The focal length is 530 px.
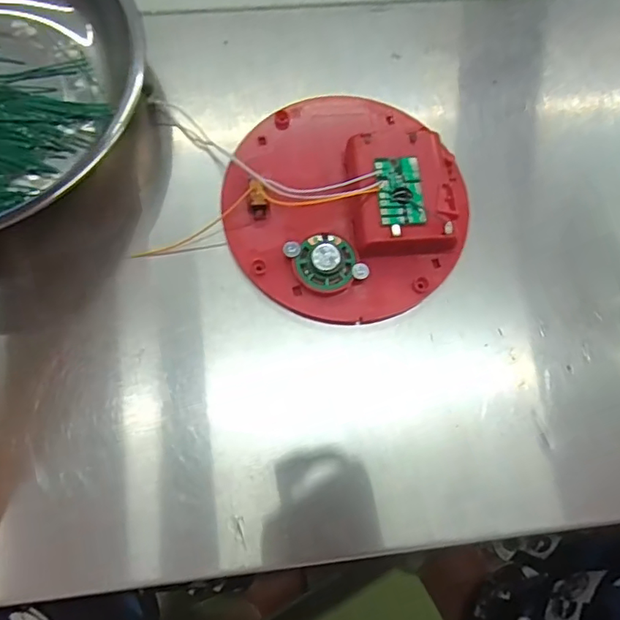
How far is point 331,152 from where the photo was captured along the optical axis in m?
0.277

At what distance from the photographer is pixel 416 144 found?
0.261m

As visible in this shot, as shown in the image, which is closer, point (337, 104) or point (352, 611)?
point (337, 104)

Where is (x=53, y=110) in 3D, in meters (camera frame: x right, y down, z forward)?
(-0.136, -0.105, 0.279)

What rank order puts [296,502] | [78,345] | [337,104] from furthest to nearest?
[296,502] → [78,345] → [337,104]

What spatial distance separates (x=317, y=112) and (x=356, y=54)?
51mm

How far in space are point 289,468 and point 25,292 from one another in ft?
0.875

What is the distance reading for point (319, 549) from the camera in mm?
454

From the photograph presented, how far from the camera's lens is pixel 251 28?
0.307 metres

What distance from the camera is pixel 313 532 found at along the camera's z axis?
45.8cm

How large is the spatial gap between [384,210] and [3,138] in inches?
7.70

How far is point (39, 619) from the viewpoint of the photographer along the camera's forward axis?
31.3cm

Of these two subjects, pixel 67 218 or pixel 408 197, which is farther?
pixel 67 218

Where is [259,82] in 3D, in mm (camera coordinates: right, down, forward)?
(-28, -127, 296)

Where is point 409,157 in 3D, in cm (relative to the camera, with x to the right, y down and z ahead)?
(4.8, -7.4, 25.5)

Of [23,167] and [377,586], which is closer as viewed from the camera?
[23,167]

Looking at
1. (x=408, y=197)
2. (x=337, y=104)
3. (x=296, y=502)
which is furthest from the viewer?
(x=296, y=502)

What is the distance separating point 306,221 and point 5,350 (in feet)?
0.681

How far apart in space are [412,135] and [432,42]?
87mm

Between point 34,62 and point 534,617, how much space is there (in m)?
0.630

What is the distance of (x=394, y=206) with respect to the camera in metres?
0.247

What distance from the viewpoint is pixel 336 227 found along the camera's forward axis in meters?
0.263

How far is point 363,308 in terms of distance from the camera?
0.251 m
